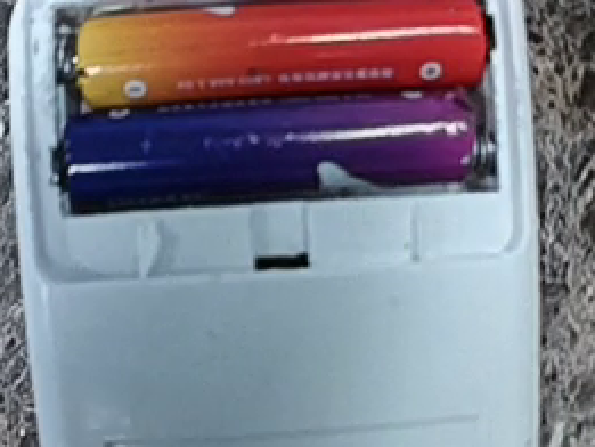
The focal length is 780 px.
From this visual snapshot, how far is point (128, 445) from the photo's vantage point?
0.076 meters

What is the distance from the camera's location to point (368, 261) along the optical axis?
0.077 m

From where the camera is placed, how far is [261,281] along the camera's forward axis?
7.6 cm

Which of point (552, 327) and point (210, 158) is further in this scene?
point (552, 327)

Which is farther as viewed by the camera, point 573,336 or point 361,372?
point 573,336

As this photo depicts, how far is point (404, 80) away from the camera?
79 millimetres

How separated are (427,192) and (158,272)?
2.8cm

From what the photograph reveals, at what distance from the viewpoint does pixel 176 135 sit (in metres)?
0.077

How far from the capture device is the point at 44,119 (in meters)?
0.077

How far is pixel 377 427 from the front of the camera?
77 millimetres

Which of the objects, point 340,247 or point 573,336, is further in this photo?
point 573,336

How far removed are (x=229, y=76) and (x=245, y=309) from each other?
0.077 feet

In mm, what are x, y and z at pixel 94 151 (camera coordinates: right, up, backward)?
(-20, 7, -77)

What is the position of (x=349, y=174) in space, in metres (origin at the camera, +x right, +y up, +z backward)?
(0.005, 0.005, -0.078)

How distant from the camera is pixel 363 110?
0.258 feet

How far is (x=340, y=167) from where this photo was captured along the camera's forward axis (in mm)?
78

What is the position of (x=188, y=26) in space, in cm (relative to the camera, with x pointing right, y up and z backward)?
(-1.1, 2.0, -7.7)

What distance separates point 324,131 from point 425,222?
0.044 ft

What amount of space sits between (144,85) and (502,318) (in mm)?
43

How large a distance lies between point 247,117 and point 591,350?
16.3 centimetres
